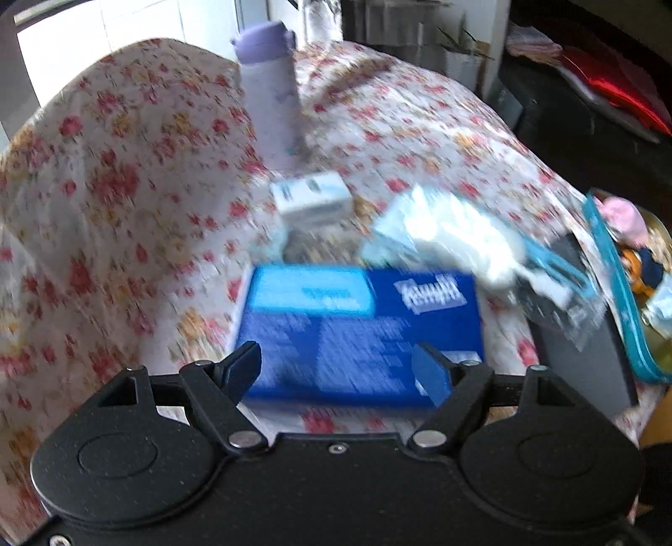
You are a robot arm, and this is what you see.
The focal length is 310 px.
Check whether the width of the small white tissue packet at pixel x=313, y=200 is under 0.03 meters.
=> no
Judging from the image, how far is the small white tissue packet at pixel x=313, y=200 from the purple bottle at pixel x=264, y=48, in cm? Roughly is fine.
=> about 17 centimeters
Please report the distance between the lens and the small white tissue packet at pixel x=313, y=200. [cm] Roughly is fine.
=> about 29 centimeters
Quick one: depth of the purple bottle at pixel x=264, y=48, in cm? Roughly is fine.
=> about 25 centimeters
